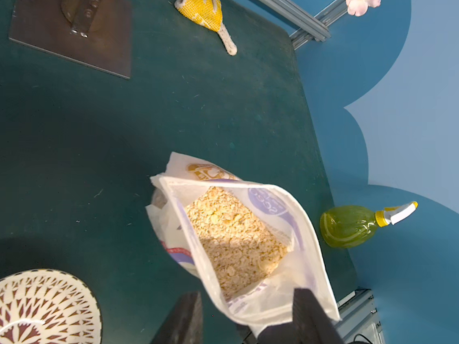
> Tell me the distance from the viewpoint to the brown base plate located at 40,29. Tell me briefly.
33.5 centimetres or so.
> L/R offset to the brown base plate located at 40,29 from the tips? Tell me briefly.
25.6 centimetres left, roughly.
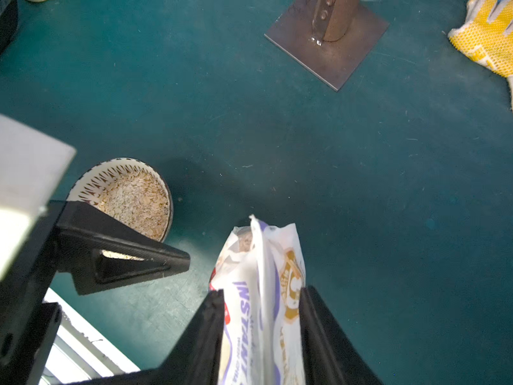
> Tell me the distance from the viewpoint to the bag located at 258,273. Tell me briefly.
11.9 centimetres or so.
